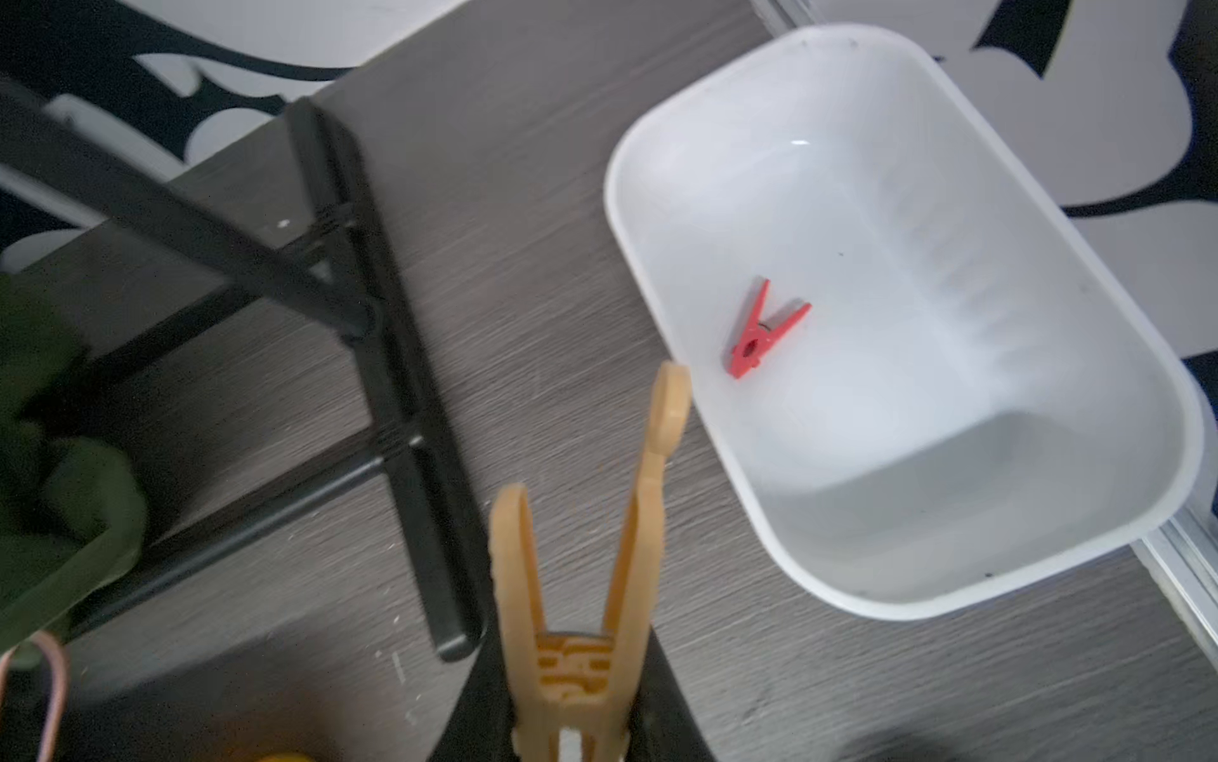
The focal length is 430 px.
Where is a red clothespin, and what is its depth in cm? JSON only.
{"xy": [755, 342], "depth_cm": 24.4}
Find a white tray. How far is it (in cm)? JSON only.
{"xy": [958, 437], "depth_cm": 21.8}
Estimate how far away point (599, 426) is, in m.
0.259
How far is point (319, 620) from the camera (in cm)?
27.3
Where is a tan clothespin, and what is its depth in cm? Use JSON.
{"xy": [573, 675], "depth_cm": 7.2}
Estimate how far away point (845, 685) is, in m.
0.210
